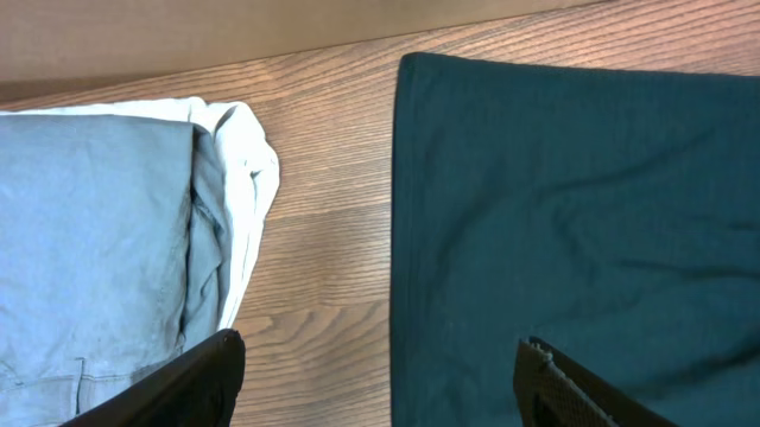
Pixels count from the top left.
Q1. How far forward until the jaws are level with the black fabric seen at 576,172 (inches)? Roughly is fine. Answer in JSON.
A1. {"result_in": 11}

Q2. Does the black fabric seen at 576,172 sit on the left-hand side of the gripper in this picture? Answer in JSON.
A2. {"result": false}

